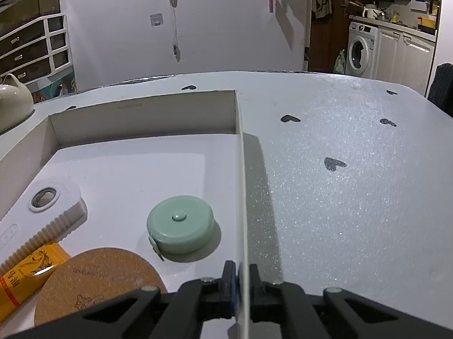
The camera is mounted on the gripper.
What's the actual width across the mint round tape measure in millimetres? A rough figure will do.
50

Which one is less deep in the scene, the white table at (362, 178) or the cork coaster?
cork coaster

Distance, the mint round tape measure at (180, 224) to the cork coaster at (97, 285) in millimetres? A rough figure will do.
75

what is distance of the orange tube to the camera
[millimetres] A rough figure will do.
142

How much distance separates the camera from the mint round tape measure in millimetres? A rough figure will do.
191

